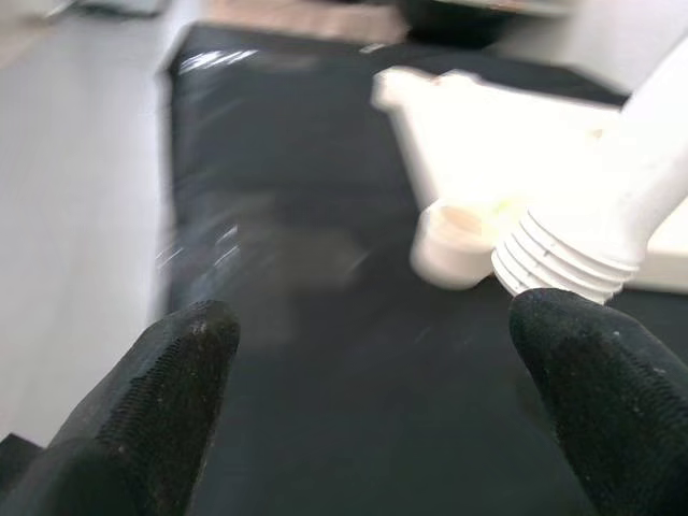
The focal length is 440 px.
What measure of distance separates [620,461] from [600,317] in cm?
2.4

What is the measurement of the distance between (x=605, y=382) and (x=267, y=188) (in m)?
0.381

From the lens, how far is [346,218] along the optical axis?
15.87 inches

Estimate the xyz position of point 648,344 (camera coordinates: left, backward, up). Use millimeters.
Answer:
(-48, -70, -14)

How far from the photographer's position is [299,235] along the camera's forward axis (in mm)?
373

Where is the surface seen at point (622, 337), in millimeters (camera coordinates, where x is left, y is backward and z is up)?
(-46, -72, -13)

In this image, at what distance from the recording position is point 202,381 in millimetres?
80

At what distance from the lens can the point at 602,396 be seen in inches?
2.81

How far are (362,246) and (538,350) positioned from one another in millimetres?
287

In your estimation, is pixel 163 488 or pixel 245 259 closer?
pixel 163 488

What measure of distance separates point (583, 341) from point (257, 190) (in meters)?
0.371

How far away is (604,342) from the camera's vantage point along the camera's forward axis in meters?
0.073

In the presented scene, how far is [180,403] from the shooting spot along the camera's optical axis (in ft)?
0.234

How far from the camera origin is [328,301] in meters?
0.320

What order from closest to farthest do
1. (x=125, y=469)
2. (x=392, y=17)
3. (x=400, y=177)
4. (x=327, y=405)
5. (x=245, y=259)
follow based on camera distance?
(x=125, y=469), (x=327, y=405), (x=245, y=259), (x=400, y=177), (x=392, y=17)

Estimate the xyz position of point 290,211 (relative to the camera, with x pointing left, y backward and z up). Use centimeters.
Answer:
(5.2, -39.9, 4.3)

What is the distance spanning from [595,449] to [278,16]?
0.955m

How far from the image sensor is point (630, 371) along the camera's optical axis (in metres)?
0.067

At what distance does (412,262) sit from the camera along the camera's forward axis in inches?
14.41

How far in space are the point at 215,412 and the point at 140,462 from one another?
27mm

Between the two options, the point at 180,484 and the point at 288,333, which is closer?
the point at 180,484

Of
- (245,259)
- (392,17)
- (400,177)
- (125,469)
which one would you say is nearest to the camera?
(125,469)

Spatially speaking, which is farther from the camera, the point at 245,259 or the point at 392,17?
the point at 392,17
